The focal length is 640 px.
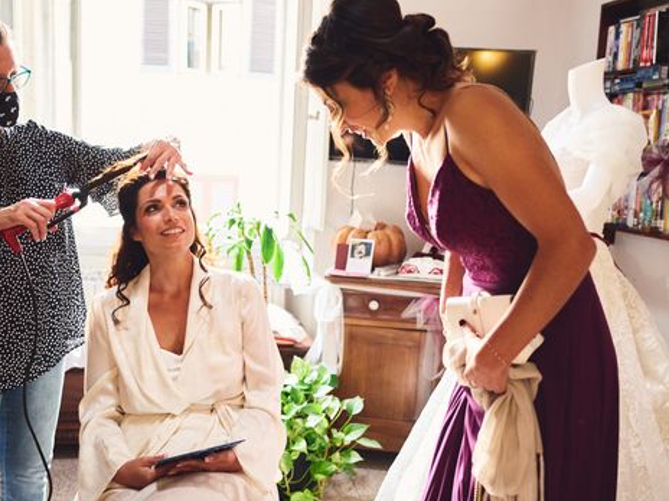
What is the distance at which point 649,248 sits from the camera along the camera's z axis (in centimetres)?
263

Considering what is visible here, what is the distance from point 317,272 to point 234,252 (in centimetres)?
62

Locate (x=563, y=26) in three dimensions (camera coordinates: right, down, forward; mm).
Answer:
(1173, -1152, 3274)

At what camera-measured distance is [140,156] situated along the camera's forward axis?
161cm

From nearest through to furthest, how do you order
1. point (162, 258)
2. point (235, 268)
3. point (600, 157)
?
point (162, 258) < point (600, 157) < point (235, 268)

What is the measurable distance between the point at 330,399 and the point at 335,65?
1754 millimetres

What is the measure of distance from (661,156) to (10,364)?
222cm

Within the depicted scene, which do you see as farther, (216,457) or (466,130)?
(216,457)

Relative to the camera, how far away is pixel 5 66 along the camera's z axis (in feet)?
4.82

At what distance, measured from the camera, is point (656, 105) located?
2.42m

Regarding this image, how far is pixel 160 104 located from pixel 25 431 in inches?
118

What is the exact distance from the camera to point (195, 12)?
13.2 ft

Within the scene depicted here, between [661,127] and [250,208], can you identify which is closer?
[661,127]

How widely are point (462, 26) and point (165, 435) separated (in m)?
2.56

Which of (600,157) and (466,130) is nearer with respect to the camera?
(466,130)

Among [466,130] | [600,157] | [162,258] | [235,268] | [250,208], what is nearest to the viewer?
[466,130]

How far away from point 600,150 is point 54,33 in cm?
238

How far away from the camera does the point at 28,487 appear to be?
1.74m

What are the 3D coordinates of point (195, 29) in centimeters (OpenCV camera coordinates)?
(-88, -140, 404)

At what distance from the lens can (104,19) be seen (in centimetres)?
409

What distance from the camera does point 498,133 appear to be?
98cm

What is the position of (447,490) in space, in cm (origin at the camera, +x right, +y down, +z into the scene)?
(21, 44, 118)

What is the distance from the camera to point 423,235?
4.19 feet
